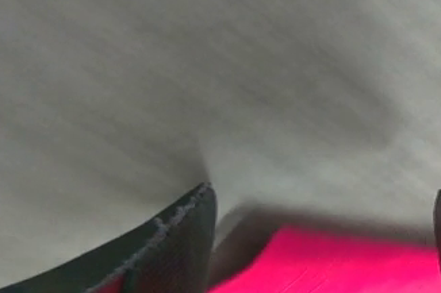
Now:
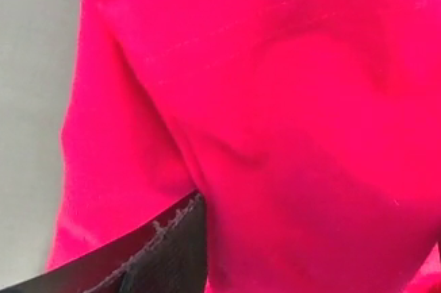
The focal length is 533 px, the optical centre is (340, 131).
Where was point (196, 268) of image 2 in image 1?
on the gripper
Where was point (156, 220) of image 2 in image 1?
on the gripper
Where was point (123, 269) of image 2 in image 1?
on the gripper
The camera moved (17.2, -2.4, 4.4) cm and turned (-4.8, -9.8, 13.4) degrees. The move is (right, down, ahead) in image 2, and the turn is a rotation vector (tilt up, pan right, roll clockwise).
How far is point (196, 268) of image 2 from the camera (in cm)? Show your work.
Same point in image 1: it moves with the camera, so can't triangulate
Depth by eye ≈ 12.8 cm
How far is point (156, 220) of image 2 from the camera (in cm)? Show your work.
Same point in image 1: it moves with the camera, so can't triangulate
Depth by eye ≈ 11.3 cm
